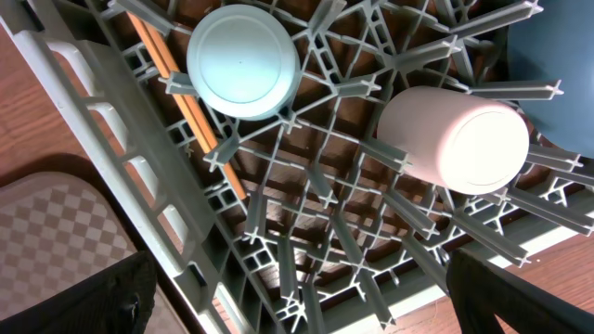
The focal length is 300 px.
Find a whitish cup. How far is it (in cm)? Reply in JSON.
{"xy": [455, 139], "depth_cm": 17.2}
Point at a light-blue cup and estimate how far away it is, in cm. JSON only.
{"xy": [243, 63], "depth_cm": 15.5}
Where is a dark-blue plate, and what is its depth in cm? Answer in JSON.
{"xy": [557, 56], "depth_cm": 19.2}
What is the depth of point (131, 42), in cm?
24.6
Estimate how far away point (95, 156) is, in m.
0.168
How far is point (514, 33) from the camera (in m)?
0.212
